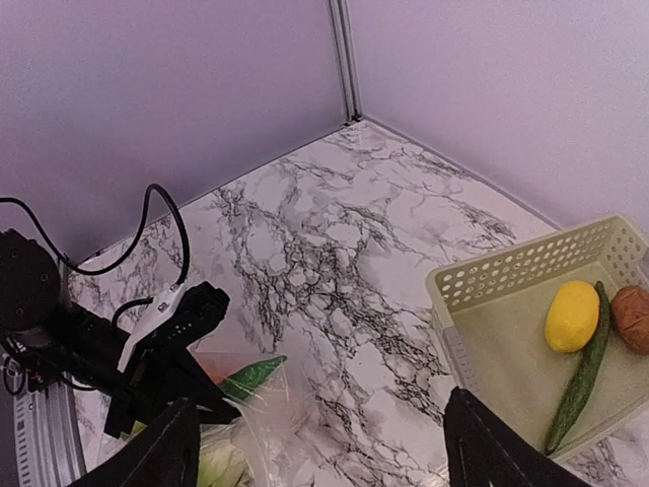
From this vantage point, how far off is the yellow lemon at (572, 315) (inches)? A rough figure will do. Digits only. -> 11
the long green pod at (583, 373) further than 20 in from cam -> No
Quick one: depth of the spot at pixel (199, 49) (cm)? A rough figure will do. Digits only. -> 56
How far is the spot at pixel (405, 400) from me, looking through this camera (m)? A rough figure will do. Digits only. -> 0.32
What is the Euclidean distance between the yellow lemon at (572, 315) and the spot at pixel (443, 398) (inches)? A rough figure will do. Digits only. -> 6
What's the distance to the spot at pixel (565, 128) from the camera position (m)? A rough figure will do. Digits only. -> 0.37
